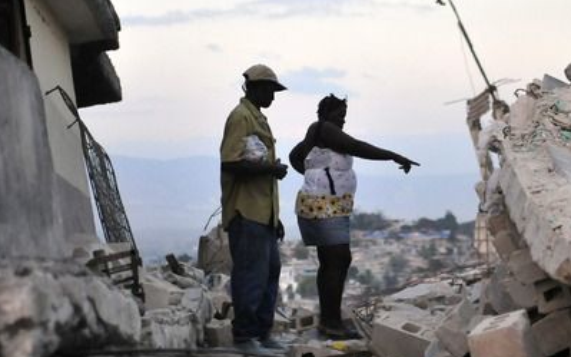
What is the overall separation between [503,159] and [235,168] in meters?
2.18

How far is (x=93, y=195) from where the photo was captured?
10.0 m

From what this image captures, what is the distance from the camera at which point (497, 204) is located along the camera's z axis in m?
6.87

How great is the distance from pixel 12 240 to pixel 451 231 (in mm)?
40047

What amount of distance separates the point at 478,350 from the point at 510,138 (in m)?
3.32

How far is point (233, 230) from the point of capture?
5.93m

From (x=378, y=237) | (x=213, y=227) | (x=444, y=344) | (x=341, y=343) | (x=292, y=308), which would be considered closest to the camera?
(x=444, y=344)

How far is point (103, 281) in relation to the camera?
404cm

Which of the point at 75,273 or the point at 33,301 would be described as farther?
the point at 75,273

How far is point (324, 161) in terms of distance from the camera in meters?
6.82

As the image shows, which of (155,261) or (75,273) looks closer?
(75,273)

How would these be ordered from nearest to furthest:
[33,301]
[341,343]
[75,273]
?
[33,301]
[75,273]
[341,343]

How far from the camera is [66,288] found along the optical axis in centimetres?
340

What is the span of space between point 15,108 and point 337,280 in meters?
3.62

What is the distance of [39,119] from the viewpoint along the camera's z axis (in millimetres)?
4126

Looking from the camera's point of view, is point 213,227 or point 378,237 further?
point 378,237

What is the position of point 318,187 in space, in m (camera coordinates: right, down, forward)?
(0.23, 0.06, 6.81)

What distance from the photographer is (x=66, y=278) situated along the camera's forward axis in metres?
3.47

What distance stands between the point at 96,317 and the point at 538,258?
221 centimetres

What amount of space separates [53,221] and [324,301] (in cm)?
338

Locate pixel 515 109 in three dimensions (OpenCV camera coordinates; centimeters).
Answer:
(187, -56, 791)

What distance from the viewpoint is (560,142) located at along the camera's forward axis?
6.94 m

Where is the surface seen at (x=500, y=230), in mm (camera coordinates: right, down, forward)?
(1464, 351, 6649)
